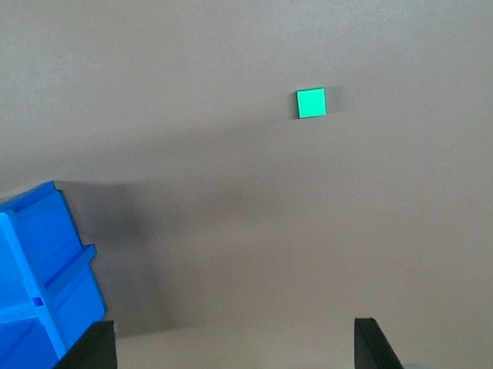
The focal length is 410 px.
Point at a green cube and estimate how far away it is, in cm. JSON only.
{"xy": [309, 98], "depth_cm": 54.0}
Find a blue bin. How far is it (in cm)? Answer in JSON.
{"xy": [13, 294], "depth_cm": 67.8}
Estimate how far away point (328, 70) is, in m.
0.552
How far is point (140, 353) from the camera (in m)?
0.707
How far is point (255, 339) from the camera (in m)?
0.682
